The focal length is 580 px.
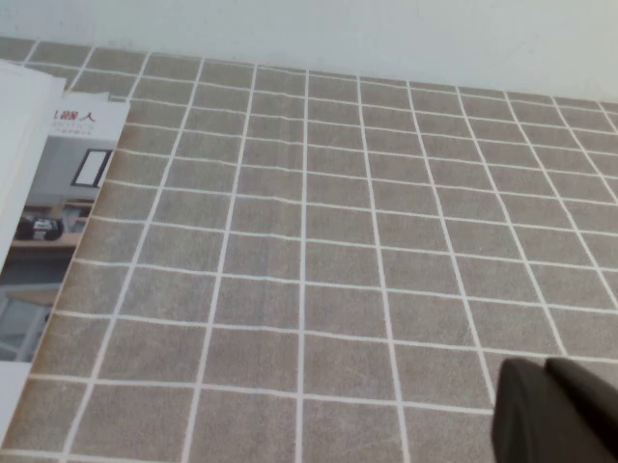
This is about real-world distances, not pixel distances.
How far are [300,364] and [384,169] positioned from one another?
0.204 metres

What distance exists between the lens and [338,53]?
1.837 ft

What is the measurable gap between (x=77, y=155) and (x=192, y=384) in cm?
19.4

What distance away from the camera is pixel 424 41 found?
0.554 metres

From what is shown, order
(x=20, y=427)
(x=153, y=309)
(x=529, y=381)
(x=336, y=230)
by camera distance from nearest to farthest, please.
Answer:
(x=529, y=381) < (x=20, y=427) < (x=153, y=309) < (x=336, y=230)

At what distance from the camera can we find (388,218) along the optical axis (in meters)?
0.406

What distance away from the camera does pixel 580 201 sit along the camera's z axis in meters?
0.457

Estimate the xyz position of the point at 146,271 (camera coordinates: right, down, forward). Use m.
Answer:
(-0.092, 0.015, 0.336)

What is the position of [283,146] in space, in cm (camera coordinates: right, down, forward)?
(-1.8, -7.7, 46.0)

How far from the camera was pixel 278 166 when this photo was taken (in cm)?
43.7

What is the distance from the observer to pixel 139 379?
0.281 meters

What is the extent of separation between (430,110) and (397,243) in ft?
0.665

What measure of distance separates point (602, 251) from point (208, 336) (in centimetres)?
28.1

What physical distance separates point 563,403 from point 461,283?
27.6cm

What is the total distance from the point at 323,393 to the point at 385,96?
341 millimetres

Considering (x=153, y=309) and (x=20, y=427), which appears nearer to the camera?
(x=20, y=427)

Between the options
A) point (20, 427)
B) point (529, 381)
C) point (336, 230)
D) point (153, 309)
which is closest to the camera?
point (529, 381)

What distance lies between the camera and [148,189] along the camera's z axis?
1.293 ft

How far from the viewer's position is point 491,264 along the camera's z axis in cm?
38.4

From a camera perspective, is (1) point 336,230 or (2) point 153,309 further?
(1) point 336,230

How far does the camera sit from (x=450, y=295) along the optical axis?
35.6 cm

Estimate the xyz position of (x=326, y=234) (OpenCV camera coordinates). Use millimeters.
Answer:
(13, -6, 383)

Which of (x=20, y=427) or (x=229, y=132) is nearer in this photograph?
(x=20, y=427)
